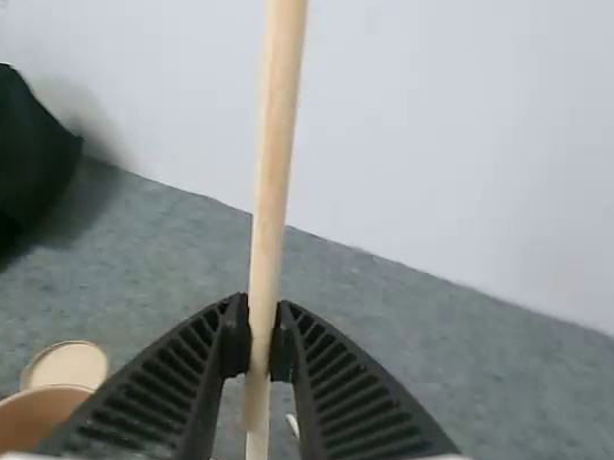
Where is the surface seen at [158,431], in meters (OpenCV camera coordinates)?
(-0.024, 0.033, 0.084)

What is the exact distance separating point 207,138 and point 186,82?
66mm

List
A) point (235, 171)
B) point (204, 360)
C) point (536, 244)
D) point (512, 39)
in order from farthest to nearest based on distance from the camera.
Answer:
point (235, 171)
point (536, 244)
point (512, 39)
point (204, 360)

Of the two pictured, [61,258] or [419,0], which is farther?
[61,258]

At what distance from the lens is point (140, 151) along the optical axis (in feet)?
2.11

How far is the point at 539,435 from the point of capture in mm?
426

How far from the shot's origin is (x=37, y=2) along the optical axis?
1.860 ft

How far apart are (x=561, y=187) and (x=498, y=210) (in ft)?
0.19

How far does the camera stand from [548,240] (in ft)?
1.62

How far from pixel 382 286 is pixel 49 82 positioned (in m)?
0.47

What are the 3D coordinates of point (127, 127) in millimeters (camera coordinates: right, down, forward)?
(-217, -124, 625)

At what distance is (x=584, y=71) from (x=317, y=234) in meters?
0.32

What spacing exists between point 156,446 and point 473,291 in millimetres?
509

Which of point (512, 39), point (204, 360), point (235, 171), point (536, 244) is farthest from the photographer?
point (235, 171)

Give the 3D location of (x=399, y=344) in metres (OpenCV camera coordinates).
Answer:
(0.087, 0.108, 0.490)

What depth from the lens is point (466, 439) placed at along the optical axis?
1.380 feet

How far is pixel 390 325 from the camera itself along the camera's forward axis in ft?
1.67

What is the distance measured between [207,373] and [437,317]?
0.45m

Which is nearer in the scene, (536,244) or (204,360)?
(204,360)

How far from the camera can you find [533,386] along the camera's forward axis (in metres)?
0.46

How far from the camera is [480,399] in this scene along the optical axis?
449 mm

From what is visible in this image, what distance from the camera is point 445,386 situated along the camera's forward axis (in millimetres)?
458

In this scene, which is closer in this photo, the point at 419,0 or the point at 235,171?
the point at 419,0
